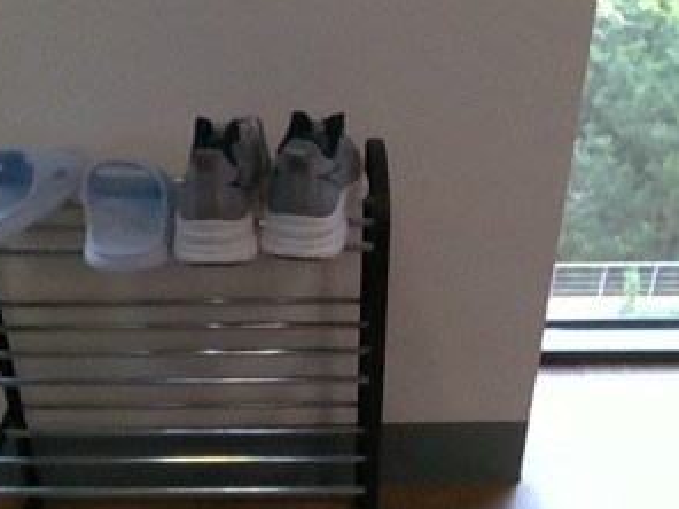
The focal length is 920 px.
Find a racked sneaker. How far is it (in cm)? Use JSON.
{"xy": [320, 182], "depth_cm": 88.6}
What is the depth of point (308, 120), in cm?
96.0
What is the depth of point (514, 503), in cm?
127.7
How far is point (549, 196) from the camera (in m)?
1.075
